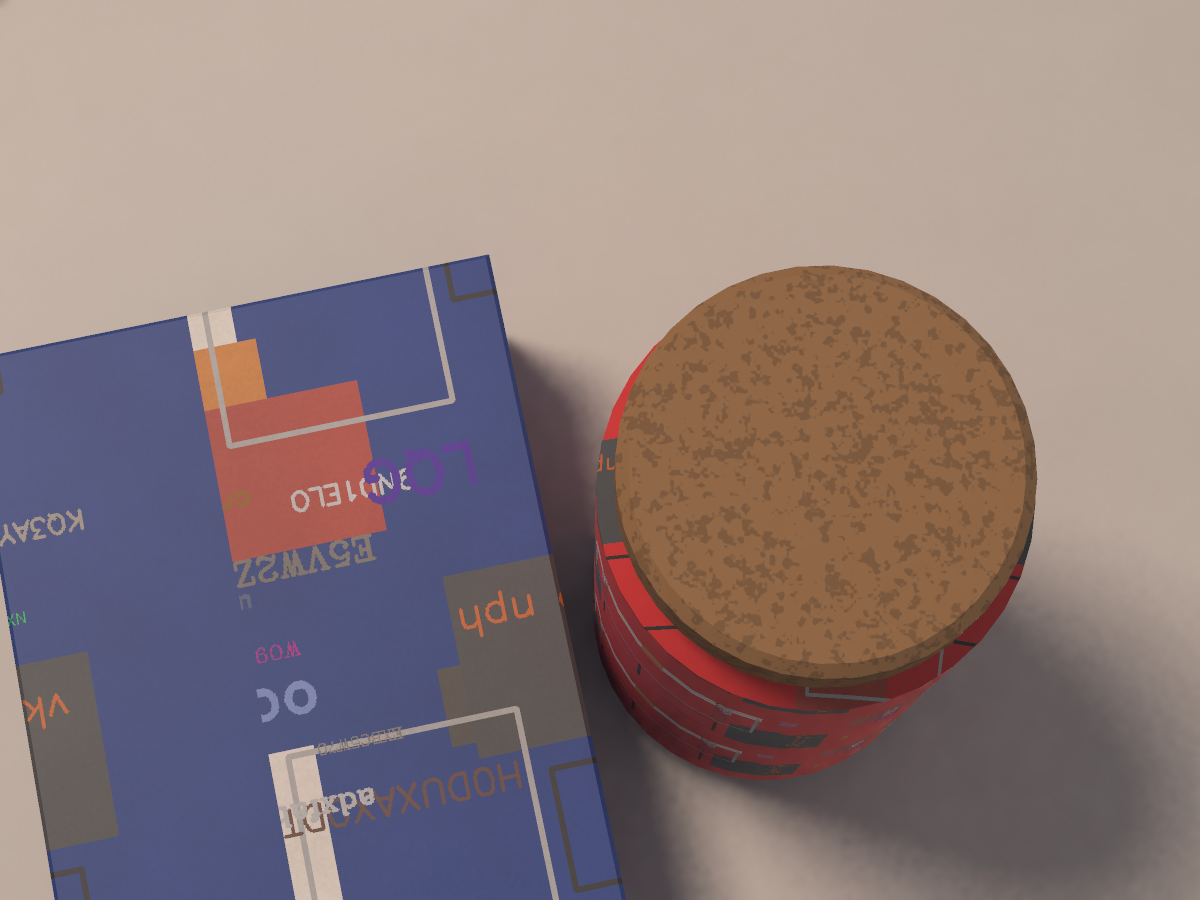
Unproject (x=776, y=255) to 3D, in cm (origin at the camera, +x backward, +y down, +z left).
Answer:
(-55.6, -4.2, -3.8)

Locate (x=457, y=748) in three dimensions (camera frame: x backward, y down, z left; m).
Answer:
(-0.473, 0.055, 0.026)

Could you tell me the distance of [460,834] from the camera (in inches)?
18.51

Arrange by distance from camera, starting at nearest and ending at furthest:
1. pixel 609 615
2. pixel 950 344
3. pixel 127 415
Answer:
pixel 950 344
pixel 609 615
pixel 127 415

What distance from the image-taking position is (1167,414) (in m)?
0.55

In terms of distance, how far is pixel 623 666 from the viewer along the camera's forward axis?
47.8 centimetres

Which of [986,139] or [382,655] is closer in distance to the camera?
[382,655]

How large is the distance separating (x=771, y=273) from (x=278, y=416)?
125 millimetres

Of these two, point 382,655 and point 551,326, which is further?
point 551,326

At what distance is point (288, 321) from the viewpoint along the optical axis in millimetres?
490

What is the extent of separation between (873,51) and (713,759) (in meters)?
0.16

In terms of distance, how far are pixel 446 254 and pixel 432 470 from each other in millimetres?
85

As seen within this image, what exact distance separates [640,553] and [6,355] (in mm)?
158

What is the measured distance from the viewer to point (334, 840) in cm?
47.0

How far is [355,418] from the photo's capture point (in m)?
0.49

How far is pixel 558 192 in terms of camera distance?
558 millimetres

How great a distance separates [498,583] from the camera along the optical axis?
0.48m

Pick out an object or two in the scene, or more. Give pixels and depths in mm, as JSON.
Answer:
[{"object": "jar", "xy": [805, 517], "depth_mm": 390}]
